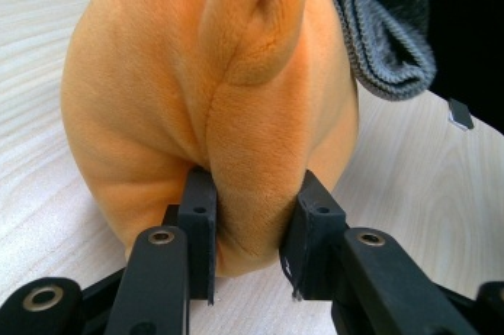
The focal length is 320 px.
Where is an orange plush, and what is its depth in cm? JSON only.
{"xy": [208, 83], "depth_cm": 7.1}
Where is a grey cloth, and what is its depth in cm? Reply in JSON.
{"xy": [384, 25], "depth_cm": 12.5}
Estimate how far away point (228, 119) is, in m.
0.073
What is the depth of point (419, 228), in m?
0.208
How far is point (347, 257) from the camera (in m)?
0.067
